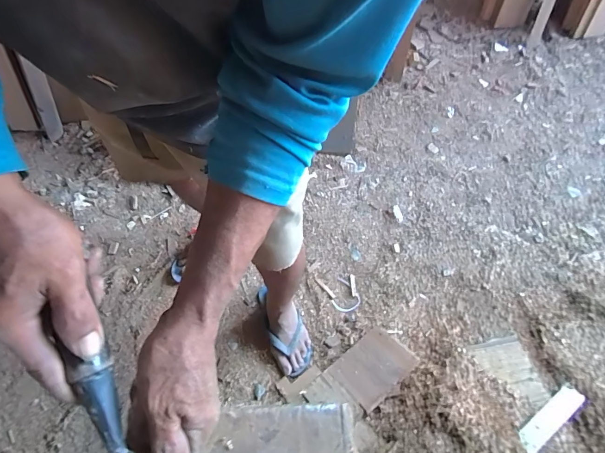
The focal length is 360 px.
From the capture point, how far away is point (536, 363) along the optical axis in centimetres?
97.7

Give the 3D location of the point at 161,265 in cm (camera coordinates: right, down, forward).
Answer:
(-43.7, 12.0, 108.4)

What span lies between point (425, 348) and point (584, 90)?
1291 mm

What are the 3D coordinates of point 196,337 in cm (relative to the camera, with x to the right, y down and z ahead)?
(-8.6, 9.0, 28.6)

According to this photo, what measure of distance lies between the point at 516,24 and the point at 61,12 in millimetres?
1891

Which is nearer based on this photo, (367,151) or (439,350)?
(439,350)

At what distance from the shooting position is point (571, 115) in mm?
1442

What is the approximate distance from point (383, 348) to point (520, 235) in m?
0.60

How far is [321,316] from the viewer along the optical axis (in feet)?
3.38

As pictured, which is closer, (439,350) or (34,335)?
(34,335)

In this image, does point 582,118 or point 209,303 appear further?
point 582,118

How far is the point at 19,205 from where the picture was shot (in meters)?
0.23

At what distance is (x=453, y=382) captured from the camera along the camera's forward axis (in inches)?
35.13

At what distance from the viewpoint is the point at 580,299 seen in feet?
3.50

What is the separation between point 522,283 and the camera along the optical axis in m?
1.10

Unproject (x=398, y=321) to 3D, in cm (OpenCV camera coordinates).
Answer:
(26.9, 26.7, 102.8)

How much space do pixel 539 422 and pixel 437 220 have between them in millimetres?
590

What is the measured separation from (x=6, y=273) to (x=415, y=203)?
45.61 inches

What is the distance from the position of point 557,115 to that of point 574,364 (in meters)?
0.96

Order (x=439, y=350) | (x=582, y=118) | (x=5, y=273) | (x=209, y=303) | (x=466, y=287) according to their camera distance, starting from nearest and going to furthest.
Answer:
1. (x=5, y=273)
2. (x=209, y=303)
3. (x=439, y=350)
4. (x=466, y=287)
5. (x=582, y=118)

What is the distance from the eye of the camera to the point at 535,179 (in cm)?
128.8

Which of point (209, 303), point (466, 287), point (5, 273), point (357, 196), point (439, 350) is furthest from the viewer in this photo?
point (357, 196)

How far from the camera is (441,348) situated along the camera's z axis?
978mm
